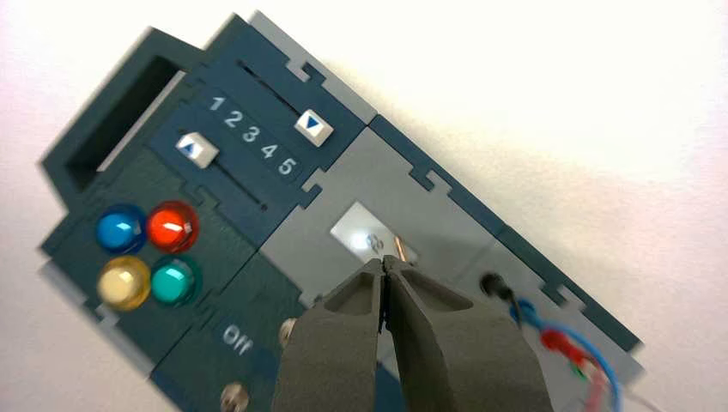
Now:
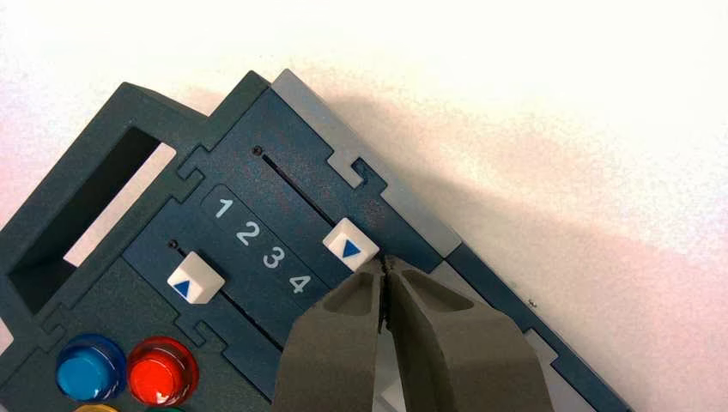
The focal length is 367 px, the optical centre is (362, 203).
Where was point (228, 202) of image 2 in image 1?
[220, 99]
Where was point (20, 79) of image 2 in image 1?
[67, 65]
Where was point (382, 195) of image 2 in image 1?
[322, 85]
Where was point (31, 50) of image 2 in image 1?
[76, 43]
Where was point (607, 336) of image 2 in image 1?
[525, 228]
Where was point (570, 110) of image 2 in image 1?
[474, 57]
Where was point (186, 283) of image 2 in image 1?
[191, 145]
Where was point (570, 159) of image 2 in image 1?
[479, 92]
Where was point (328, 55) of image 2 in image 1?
[295, 31]
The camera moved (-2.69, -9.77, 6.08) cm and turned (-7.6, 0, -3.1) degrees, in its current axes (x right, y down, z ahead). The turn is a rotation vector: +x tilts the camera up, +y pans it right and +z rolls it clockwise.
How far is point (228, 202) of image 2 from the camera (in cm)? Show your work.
In image 1: (220, 99)
Lens distortion: small
Corrected for the turn = (220, 99) rotated by (7.6, 0, 3.1) degrees = (220, 36)
Shift in y = 36 - 202 = -166 px
Pixels from centre = 36 - 203 = -167 px
Depth = (focal length * move down - pixels from centre * move ahead) / shift = (367 * (-9.77) - (-167) * 6.08) / (-166) = (-3585.59 - (-1015.36)) / (-166) = -2570.23 / (-166) = 15.5 cm
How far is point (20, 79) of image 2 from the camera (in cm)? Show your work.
In image 1: (67, 65)
Lens distortion: small
Corrected for the turn = (67, 65) rotated by (7.6, 0, 3.1) degrees = (57, -11)
Shift in y = -11 - 79 = -90 px
Pixels from centre = -11 - 203 = -214 px
Depth = (focal length * move down - pixels from centre * move ahead) / shift = (367 * (-9.77) - (-214) * 6.08) / (-90) = (-3585.59 - (-1301.12)) / (-90) = -2284.47 / (-90) = 25.4 cm
